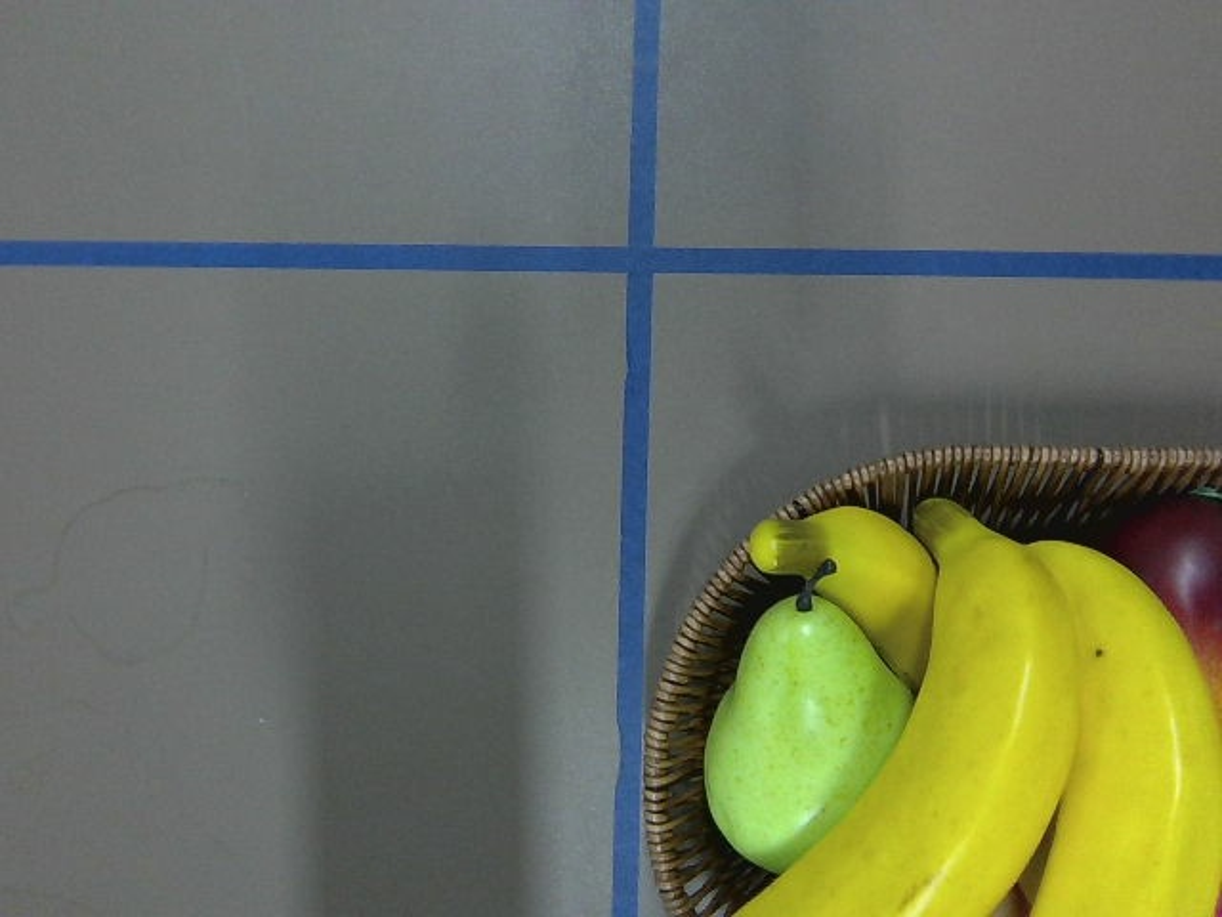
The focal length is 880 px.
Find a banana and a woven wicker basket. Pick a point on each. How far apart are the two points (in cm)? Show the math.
Banana: at (884, 577), depth ≈ 28.3 cm
Woven wicker basket: at (1033, 491), depth ≈ 31.4 cm
Offset in the image plane ≈ 6.8 cm
Depth offset = 31.4 - 28.3 = 3.1 cm
Total distance = √(offset in the image plane² + depth offset²) = √(6.8² + 3.1²) = 7.5 cm
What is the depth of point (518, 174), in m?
0.350
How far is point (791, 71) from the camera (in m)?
0.347
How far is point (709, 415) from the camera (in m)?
0.346
